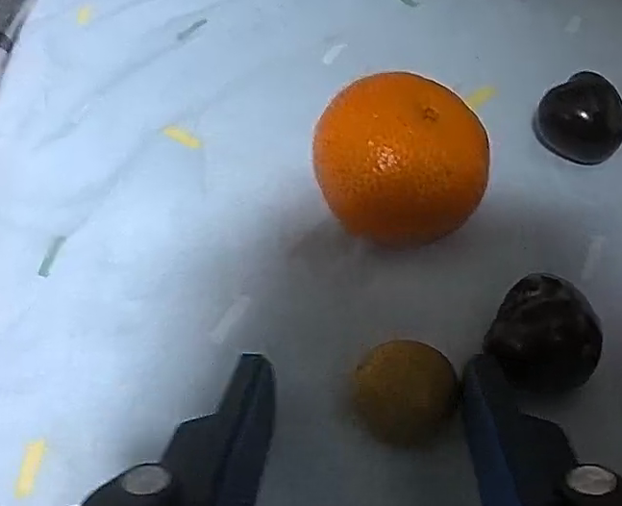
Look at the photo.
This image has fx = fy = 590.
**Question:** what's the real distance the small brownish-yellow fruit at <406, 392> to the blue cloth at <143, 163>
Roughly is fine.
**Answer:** About 5 inches, straight-line.

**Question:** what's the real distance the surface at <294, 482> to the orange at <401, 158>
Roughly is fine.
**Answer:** About 3 inches, straight-line.

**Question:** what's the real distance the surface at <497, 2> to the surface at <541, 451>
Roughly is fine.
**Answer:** About 8 inches, straight-line.

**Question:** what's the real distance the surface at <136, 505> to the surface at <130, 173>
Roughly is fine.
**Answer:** About 5 inches, straight-line.

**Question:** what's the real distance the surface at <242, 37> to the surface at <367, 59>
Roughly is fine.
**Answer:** About 2 inches, straight-line.

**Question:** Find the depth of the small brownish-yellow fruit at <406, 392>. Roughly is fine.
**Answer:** I'd estimate 5 inches.

